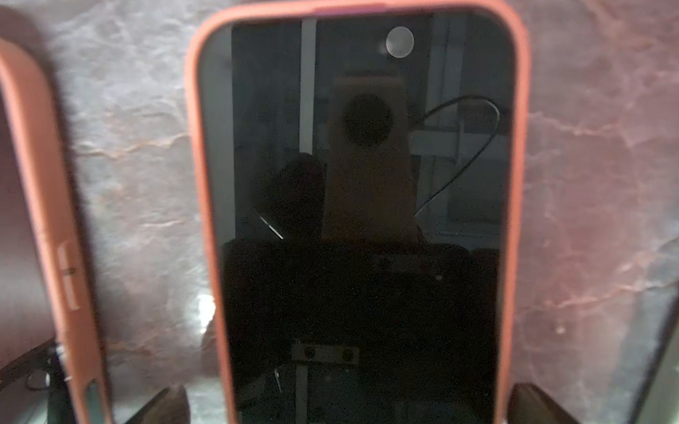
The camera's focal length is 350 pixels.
**Question:** Give the 3D distance separating the spot at (650, 250) and the spot at (164, 332). (in m) Digits only.
**Answer:** 0.137

**Question:** 0.04 meters: is the spot at (642, 188) farther than that from the camera?
**Answer:** yes

**Question:** what depth is the spot at (650, 250) at
(in m) Digits only.
**Answer:** 0.090

**Question:** How much more distant from the viewpoint is the spot at (164, 332) than the spot at (300, 1), in m? Digits only.
**Answer:** 0.028

**Question:** Where along the depth axis is the spot at (363, 230), counting from the camera, in m? Digits only.
**Answer:** 0.088

**Question:** Along the viewing direction, how far away is the spot at (610, 262), in m? Digits only.
**Answer:** 0.092

**Question:** What's the depth to the spot at (491, 43), in m? Digits only.
**Answer:** 0.076

